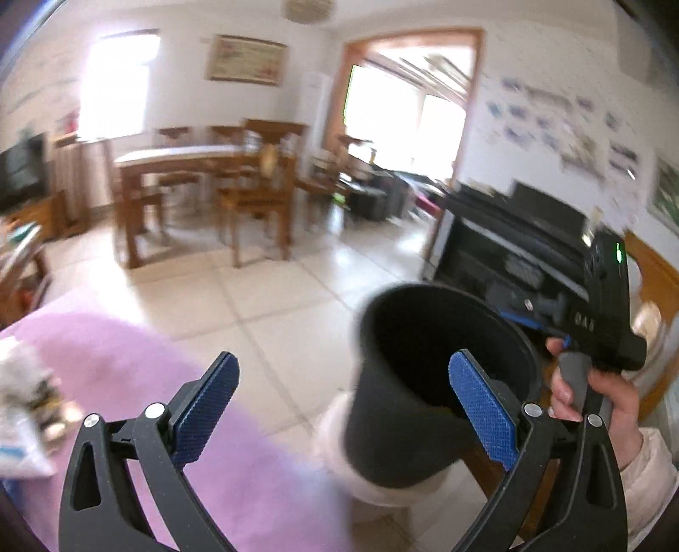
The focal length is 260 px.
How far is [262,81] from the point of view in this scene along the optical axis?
2.448 metres

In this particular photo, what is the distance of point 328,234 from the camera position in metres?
2.483

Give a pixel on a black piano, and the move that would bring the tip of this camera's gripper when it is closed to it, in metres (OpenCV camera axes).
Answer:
[518,238], offset (1.006, -0.293, 1.089)

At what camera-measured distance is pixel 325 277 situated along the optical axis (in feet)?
5.901

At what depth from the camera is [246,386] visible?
0.952 metres

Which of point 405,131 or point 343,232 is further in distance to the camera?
point 405,131

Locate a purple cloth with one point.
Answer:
(127, 374)

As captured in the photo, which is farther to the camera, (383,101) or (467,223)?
(383,101)

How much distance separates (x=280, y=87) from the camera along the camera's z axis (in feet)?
8.588

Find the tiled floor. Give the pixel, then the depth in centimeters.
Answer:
(263, 297), 147.8 centimeters

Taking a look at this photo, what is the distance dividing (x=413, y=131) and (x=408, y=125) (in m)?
0.187

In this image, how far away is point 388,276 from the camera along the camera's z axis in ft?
6.470

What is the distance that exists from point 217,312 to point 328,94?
9.891ft

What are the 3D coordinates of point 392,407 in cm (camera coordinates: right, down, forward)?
(5.6, 13.2, 25.5)

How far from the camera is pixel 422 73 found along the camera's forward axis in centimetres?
291.5

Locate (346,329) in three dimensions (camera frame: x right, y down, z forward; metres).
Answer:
(0.030, 0.239, 1.364)

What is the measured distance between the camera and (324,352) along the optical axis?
1201 millimetres

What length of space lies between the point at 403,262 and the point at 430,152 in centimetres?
271.0

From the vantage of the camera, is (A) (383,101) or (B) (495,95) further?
(A) (383,101)

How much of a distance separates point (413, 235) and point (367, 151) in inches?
45.94

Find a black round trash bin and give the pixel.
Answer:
(408, 425)
